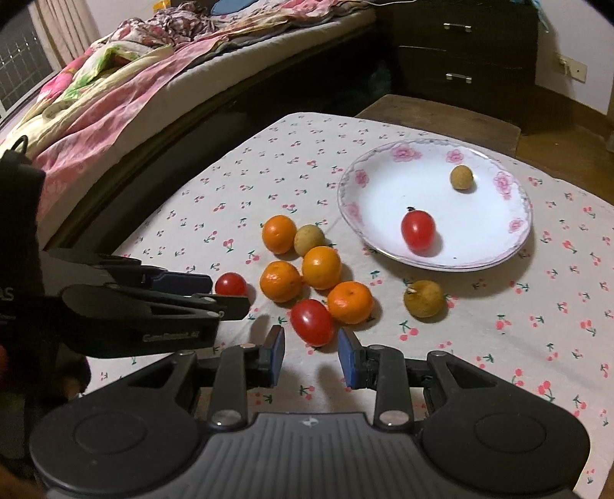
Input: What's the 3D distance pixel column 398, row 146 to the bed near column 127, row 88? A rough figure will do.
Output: ~40 cm
